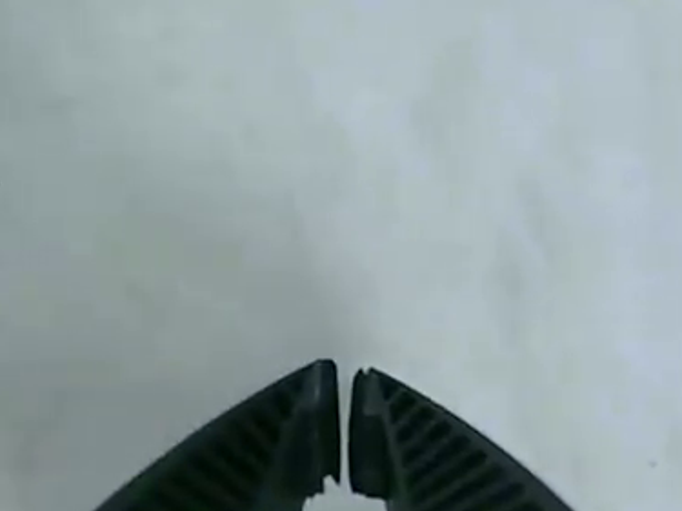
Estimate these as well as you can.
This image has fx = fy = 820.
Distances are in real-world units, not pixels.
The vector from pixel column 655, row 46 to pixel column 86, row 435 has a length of 10.4 cm.
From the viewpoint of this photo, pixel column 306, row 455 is 11.3 cm away.
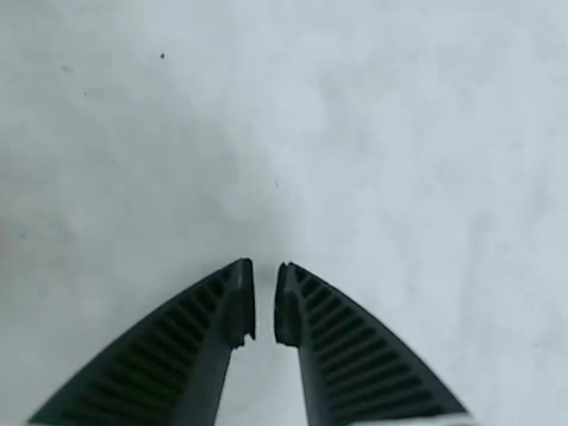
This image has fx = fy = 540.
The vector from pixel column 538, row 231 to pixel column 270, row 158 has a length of 6.5 cm.
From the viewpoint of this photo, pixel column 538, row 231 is 12.6 cm away.
